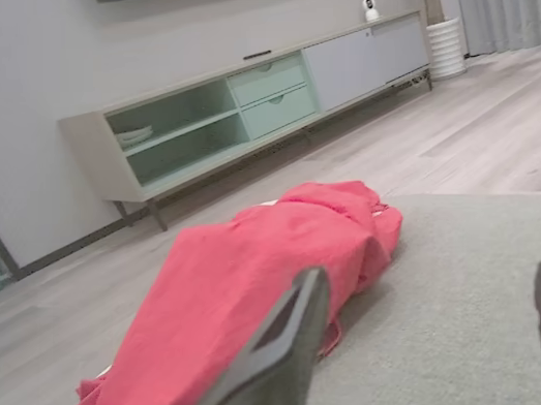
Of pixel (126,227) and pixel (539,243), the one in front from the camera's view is pixel (539,243).
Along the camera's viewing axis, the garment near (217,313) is 0.36 m out.
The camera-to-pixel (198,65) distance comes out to 2.68 m.
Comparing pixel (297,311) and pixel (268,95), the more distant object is pixel (268,95).
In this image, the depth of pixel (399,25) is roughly 2.94 m.
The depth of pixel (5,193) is 2.26 m.
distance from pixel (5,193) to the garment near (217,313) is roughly 2.12 m
